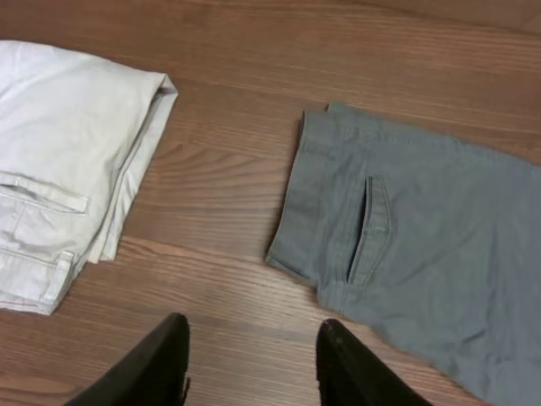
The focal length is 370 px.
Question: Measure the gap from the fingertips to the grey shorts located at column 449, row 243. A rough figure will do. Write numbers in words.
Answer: three hundred seventy-nine millimetres

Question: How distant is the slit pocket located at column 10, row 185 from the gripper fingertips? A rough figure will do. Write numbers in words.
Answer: three hundred ninety-eight millimetres

